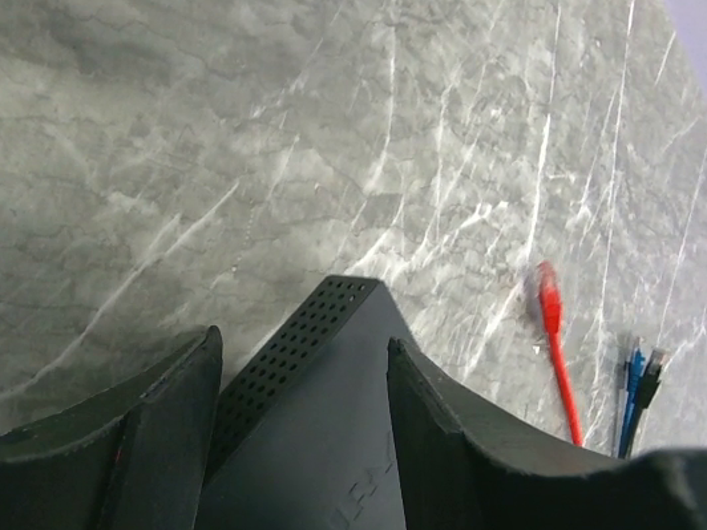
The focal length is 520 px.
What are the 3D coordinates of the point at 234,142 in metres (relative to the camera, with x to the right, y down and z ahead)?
(-0.036, -0.037, 0.156)

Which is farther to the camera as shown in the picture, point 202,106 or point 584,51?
point 584,51

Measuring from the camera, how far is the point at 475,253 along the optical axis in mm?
249

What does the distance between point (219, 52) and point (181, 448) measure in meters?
0.111

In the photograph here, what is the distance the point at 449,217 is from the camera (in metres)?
0.233

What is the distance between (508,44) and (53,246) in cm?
22.8

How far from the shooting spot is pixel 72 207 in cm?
12.5

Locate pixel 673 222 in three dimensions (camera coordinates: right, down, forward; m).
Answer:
(0.275, -0.036, 0.461)

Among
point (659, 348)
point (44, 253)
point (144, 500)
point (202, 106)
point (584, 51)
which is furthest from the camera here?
point (659, 348)

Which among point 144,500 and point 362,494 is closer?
point 144,500

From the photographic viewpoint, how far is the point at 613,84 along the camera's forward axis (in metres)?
0.354

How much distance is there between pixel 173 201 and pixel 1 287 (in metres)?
0.048

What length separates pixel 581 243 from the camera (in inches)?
13.07

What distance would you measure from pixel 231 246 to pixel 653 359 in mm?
399

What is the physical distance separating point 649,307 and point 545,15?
259 mm

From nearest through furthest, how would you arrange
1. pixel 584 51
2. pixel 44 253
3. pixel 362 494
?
pixel 44 253, pixel 362 494, pixel 584 51

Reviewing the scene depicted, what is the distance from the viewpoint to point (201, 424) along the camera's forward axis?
12.2 centimetres

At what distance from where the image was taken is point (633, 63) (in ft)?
1.241

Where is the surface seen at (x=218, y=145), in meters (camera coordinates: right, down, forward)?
(-0.040, -0.035, 0.152)

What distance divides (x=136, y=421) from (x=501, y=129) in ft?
0.749

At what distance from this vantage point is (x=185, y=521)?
0.108 m

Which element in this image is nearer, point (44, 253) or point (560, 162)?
point (44, 253)

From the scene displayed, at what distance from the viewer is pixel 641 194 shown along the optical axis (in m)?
0.401
